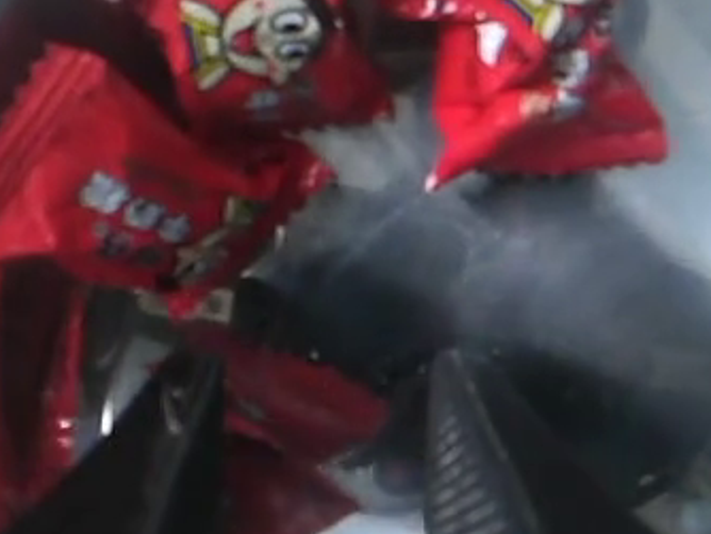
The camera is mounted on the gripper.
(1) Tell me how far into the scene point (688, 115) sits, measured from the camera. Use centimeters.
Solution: 12.4 centimeters
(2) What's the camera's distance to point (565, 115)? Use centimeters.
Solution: 11.3 centimeters
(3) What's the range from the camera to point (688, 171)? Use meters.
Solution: 0.125 meters
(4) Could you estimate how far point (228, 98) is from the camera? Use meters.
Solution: 0.112 meters
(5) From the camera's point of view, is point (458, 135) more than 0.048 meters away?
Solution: Yes
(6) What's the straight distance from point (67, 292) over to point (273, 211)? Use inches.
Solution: 1.0 inches
